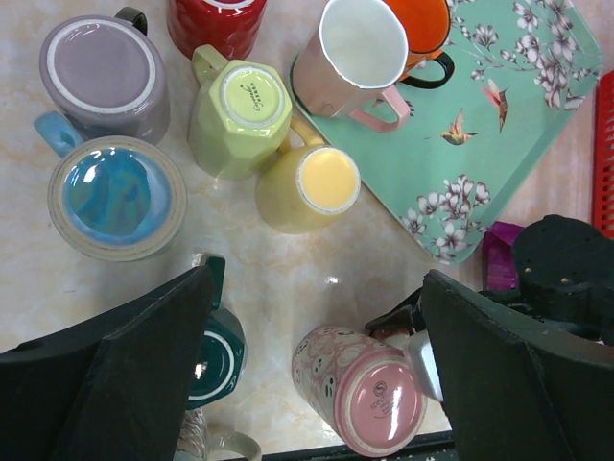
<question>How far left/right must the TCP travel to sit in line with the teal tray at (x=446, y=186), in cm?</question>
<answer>16.4 to the right</answer>
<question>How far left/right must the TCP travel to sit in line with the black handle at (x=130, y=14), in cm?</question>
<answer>15.0 to the left</answer>
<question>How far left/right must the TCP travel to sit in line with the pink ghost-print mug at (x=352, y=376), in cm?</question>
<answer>2.9 to the right</answer>
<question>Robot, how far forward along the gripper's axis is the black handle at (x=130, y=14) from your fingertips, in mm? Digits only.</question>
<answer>244</answer>
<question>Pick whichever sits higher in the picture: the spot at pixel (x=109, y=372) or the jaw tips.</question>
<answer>the jaw tips</answer>
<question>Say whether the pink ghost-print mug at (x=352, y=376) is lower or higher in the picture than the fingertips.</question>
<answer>lower</answer>
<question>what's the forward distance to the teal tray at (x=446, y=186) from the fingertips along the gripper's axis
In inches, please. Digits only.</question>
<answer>10.3</answer>
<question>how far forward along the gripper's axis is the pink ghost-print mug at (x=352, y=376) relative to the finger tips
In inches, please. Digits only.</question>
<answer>0.6</answer>
